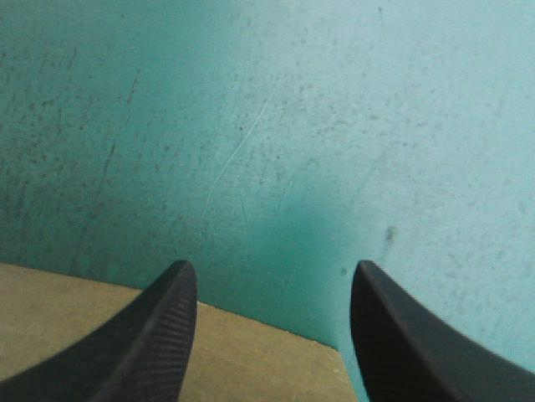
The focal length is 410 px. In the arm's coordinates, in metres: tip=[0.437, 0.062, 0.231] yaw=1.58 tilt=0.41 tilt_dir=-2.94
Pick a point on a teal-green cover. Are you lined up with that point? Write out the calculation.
Teal-green cover: at (252, 126)
Spot straight below the gripper: (285, 239)
Gap right in the picture ~ -0.023 m
Gap up in the picture ~ 0.074 m
Picture right, in the arm's axes = (cos(yaw), sin(yaw)) = (cos(1.58), sin(1.58)) = (-0.009, 1.000)
Picture up, in the arm's axes = (-sin(yaw), cos(yaw)) = (-1.000, -0.009)
Move = gap right * picture right + gap up * picture up = -0.023 * (-0.009, 1.000) + 0.074 * (-1.000, -0.009) = (-0.074, -0.024) m
Target = tip + move = (0.437, 0.062) + (-0.074, -0.024) = (0.363, 0.038) m
Distance to move = sqrt((-0.074)**2 + (-0.024)**2) = 0.078 m
Lined up (within 0.02 m)? 0.078 >= 0.02, so no
